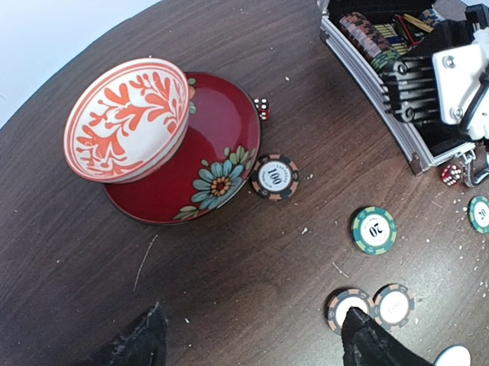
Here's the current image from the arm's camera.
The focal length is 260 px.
<question>Is it wrong to say that the green chip at x=474, y=215 sits left of the red die at x=262, y=104 from the camera's point of view?</question>
<answer>Yes</answer>
<question>In standard image pixel coordinates, would the check x(the green chip at x=474, y=215) > x(the red die at x=262, y=104) pass?</question>
<answer>Yes</answer>
